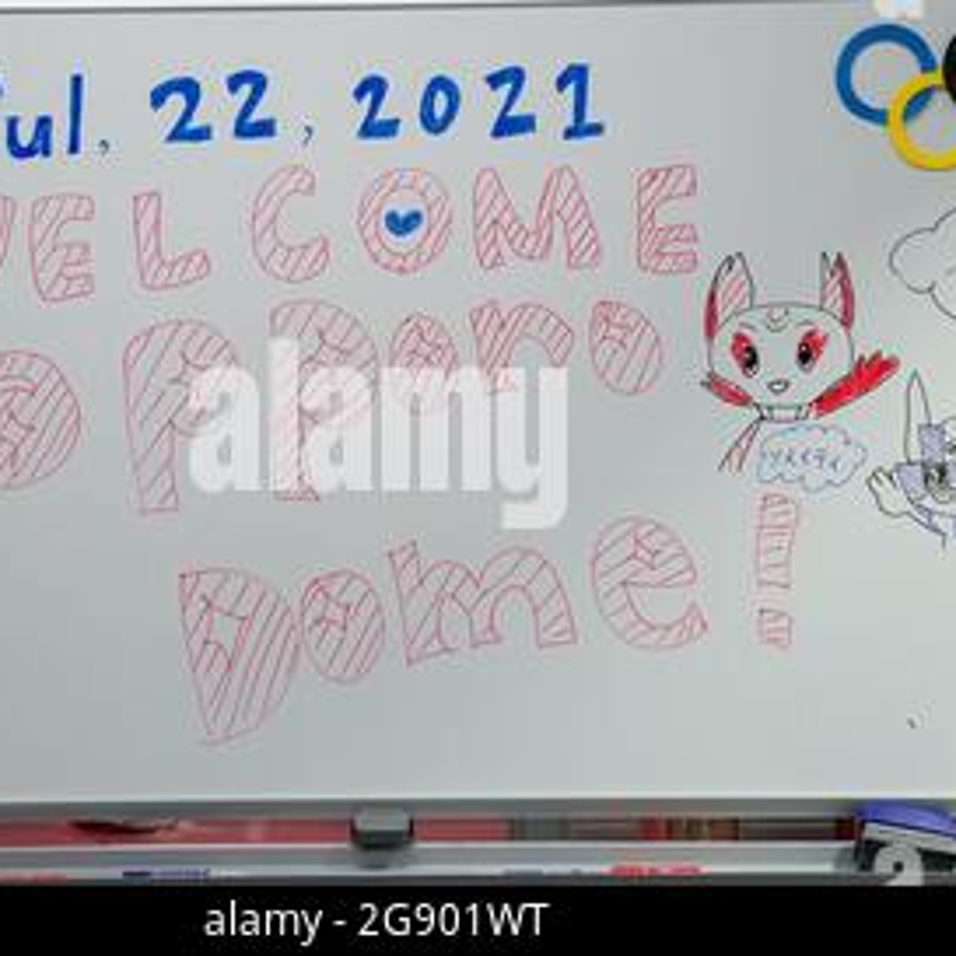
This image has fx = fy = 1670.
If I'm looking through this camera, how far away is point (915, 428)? 1.86 m
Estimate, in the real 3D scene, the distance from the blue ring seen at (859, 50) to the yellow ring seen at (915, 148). 0.13 m
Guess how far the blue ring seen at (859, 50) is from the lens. 1.87 m
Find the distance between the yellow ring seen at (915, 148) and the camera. 1.86 m
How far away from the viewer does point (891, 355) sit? 1.86 m
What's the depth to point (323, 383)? 1.88 m
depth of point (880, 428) 1.86 m
